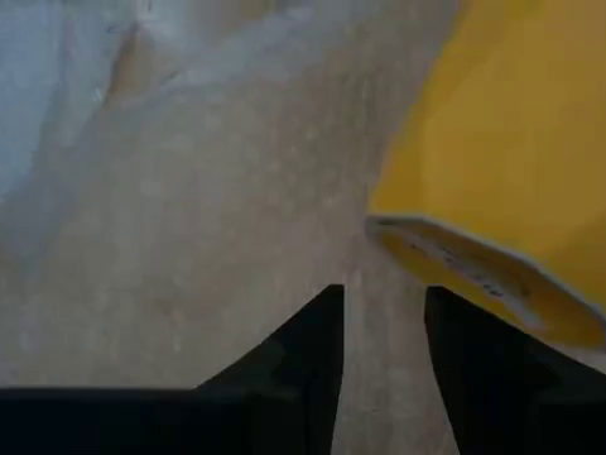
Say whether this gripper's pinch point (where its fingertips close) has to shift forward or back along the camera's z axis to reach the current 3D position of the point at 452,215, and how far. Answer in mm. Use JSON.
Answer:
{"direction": "back", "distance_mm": 27}

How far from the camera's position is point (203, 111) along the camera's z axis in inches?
9.28

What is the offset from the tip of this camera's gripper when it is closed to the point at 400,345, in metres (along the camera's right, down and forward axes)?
(0.016, 0.025, 0.044)

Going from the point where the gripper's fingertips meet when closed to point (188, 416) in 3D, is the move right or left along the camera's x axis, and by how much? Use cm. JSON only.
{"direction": "left", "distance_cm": 3.1}

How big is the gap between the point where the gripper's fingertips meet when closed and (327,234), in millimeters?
77

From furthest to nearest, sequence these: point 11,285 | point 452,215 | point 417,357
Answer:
point 11,285, point 417,357, point 452,215

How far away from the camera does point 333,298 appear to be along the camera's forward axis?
94 millimetres

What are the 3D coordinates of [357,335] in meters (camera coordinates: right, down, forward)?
(0.022, 0.042, 0.158)

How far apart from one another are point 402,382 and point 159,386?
0.10 m

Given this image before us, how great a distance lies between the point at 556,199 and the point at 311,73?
176 millimetres

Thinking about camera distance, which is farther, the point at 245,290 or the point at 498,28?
the point at 245,290

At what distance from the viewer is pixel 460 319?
0.262 ft

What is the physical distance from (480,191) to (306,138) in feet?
0.46

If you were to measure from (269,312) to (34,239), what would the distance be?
5.20 inches

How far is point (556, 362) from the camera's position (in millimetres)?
61

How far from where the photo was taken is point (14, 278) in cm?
20.9

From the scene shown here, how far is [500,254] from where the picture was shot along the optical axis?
79 mm

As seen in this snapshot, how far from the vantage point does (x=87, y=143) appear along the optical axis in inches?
9.48

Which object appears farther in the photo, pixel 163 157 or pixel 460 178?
pixel 163 157

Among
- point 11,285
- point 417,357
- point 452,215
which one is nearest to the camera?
point 452,215

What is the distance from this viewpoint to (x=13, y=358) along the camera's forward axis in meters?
0.19

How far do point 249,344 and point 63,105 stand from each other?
19.0cm

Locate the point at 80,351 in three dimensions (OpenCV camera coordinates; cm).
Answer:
(-9.4, 5.3, 18.2)

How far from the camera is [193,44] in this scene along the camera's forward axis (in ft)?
0.86

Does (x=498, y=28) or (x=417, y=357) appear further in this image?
(x=417, y=357)

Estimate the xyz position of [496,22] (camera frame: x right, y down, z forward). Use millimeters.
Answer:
(46, -48, 92)

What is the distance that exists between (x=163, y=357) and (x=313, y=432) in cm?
12.5
